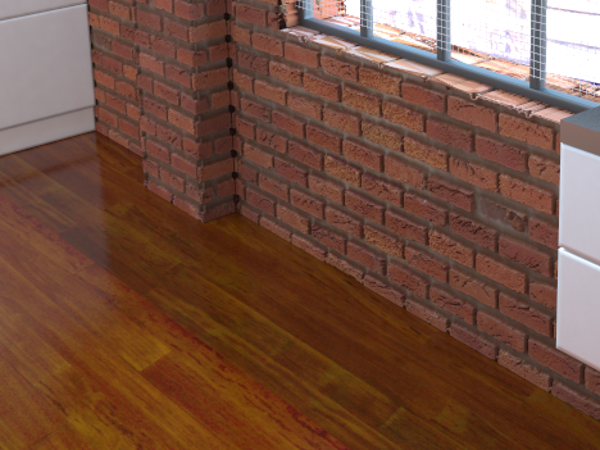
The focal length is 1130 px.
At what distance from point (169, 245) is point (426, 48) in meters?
1.07

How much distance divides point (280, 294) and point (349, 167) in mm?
417

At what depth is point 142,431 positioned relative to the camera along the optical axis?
279cm

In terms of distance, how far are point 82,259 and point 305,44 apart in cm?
98

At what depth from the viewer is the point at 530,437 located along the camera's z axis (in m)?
2.76

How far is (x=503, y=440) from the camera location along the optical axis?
2.75 metres

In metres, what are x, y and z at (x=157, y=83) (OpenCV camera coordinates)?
(-0.48, -0.47, 3.78)

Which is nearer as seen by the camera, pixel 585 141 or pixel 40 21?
pixel 585 141

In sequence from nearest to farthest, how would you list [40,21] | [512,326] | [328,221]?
[512,326] < [328,221] < [40,21]

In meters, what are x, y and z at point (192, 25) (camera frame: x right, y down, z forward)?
(-0.34, -0.62, 3.51)

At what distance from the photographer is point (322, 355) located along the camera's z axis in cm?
307

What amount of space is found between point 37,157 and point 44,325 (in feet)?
4.19

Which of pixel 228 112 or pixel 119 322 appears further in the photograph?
pixel 228 112

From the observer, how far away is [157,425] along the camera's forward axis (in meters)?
2.81

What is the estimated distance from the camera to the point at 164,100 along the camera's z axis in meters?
3.80

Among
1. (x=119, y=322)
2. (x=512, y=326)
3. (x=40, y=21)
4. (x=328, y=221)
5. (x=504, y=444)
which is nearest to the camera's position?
(x=504, y=444)

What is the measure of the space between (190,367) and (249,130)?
92 cm

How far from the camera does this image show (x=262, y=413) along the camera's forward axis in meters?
2.85

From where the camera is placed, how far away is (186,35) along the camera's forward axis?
3.54 m

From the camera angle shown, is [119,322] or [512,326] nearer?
[512,326]

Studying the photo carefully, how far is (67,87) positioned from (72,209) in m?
0.72

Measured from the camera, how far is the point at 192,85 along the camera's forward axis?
359cm

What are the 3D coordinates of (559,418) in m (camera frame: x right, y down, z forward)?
(0.60, 0.43, 2.82)
